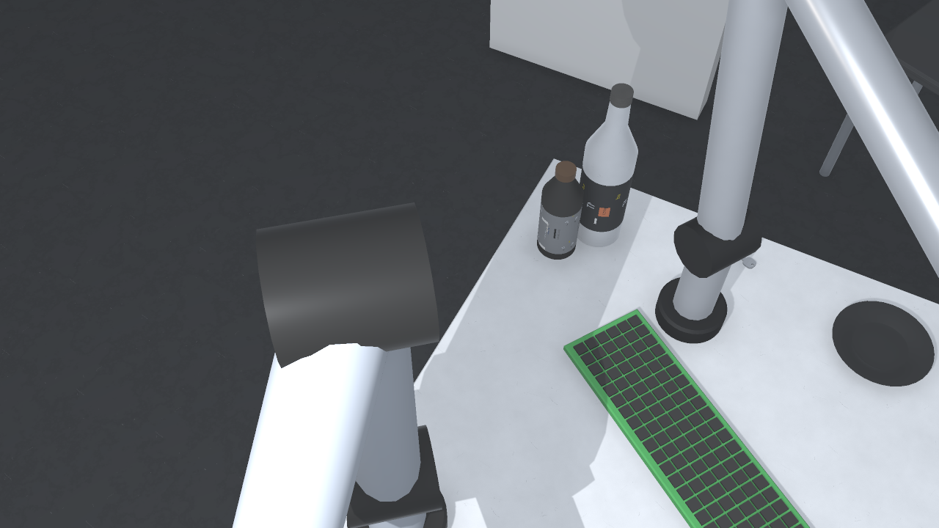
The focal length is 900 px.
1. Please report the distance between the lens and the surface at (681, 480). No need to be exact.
1.2 m
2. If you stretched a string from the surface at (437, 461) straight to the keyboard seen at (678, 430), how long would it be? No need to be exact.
0.3 m
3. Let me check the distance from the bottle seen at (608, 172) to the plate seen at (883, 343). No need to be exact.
0.5 m
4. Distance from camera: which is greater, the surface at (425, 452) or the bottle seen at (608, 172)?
the bottle seen at (608, 172)
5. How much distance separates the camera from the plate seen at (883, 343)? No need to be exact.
1.3 m
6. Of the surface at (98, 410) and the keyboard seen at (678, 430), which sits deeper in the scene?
the surface at (98, 410)
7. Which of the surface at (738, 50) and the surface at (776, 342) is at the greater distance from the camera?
the surface at (776, 342)
